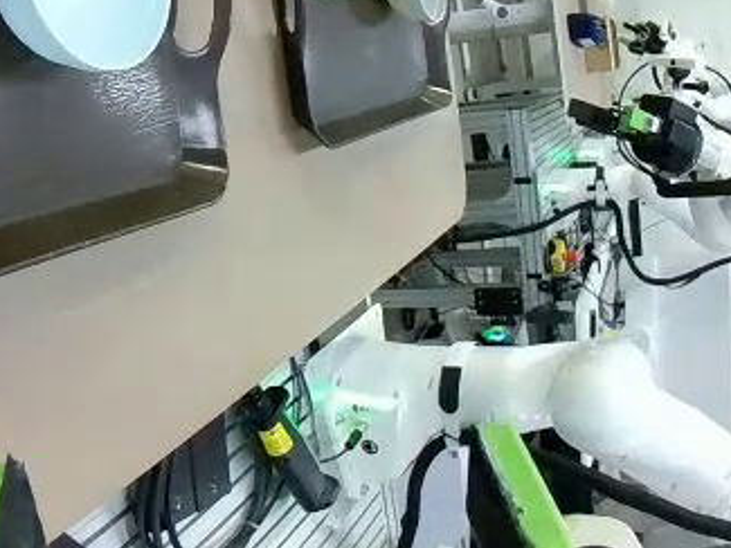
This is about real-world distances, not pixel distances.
Determine the distance from point 367,346 to point 585,234.
Answer: 1.630 meters
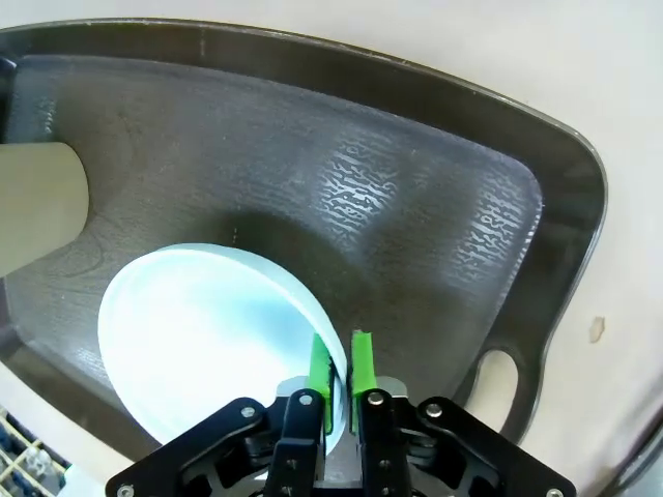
Determine the distance from point 361,122 to the light blue bowl at 196,330.
Answer: 0.123 meters
